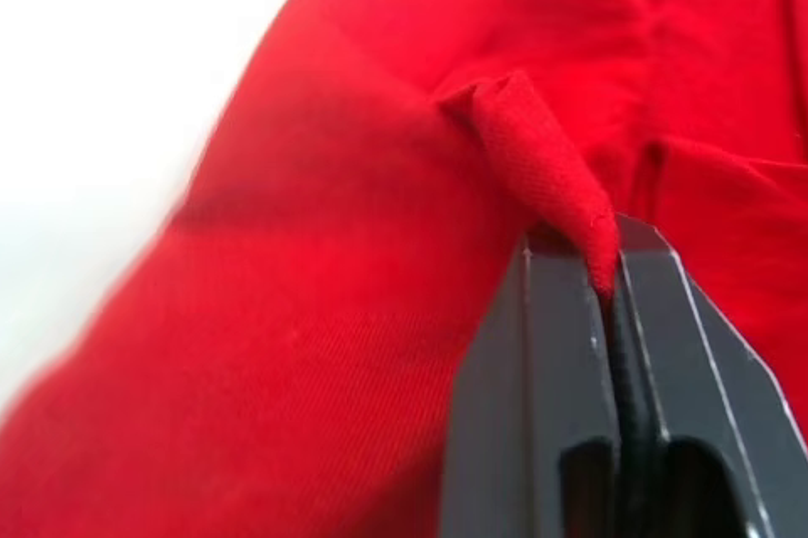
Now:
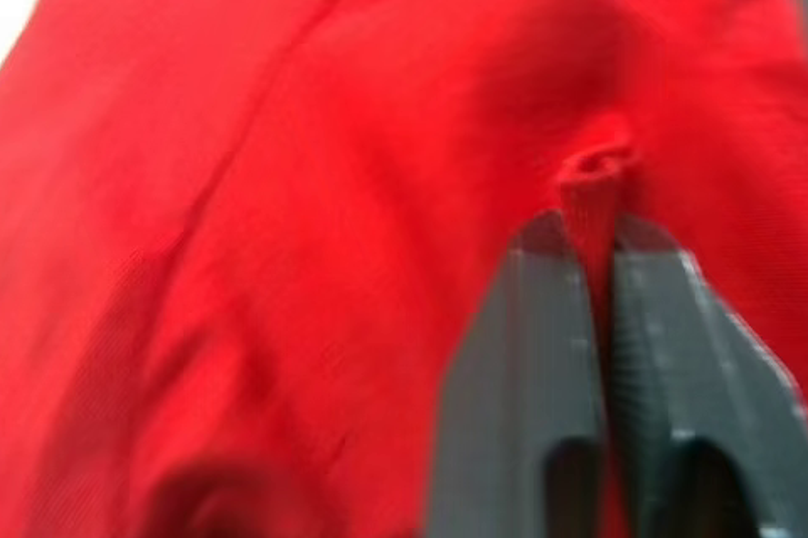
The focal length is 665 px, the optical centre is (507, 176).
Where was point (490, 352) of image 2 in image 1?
on the gripper
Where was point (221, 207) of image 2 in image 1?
hidden
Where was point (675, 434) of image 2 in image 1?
on the gripper
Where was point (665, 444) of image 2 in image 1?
on the gripper
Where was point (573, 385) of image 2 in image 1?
on the gripper
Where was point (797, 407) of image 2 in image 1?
on the gripper
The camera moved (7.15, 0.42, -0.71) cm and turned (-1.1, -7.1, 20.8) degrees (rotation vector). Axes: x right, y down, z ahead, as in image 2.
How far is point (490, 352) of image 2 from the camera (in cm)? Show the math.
In image 1: it moves with the camera, so can't triangulate
Estimated depth ≈ 6.8 cm
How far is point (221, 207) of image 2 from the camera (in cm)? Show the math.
In image 1: hidden, so can't triangulate
Estimated depth ≈ 10.6 cm
